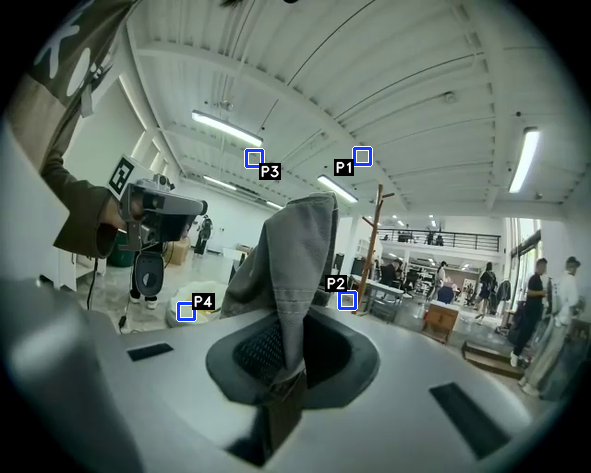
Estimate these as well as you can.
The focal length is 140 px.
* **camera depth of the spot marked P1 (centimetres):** 188
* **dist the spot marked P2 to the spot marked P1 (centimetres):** 371
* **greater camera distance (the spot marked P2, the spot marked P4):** spot marked P2
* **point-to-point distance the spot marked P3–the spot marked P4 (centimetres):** 311
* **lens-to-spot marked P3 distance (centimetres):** 289
